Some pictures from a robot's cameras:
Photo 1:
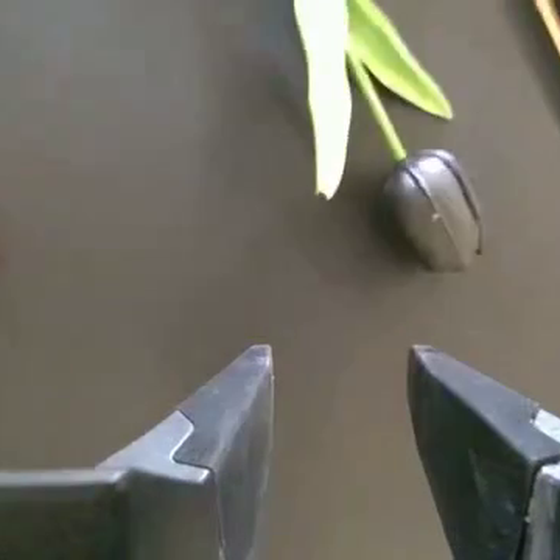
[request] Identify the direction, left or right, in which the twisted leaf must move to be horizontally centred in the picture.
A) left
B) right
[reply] A
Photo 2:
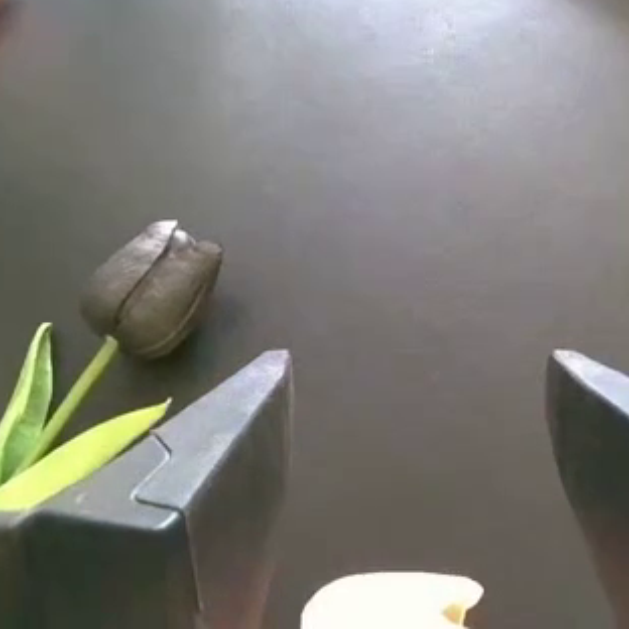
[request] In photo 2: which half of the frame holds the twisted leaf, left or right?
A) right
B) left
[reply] B
